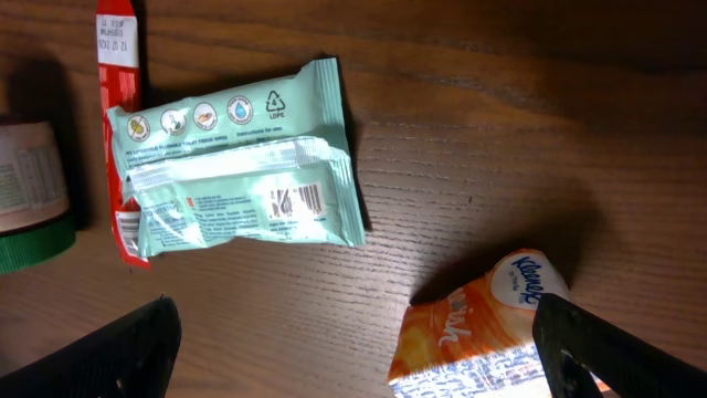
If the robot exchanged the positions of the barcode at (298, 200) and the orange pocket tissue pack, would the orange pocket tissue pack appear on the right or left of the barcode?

left

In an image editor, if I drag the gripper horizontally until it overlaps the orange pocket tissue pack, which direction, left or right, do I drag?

right

